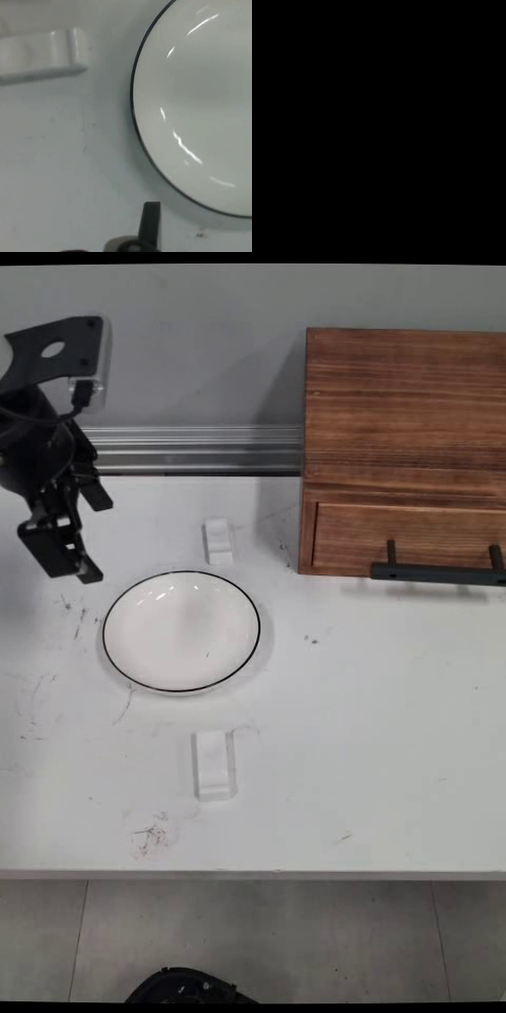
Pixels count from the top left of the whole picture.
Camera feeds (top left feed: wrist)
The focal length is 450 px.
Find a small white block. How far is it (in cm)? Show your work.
Pixel: (41, 53)
Edges: (39, 34), (44, 78)
Apparent size = sqrt((44 - 39)^2 + (78 - 34)^2) = 44 px
True size ≈ 3.5 cm
Depth = focal length * true size / apparent size = 450 * 3.5 / 44 = 35.8 cm
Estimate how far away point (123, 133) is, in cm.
36.0
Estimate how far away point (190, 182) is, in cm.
33.8
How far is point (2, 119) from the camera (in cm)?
37.1
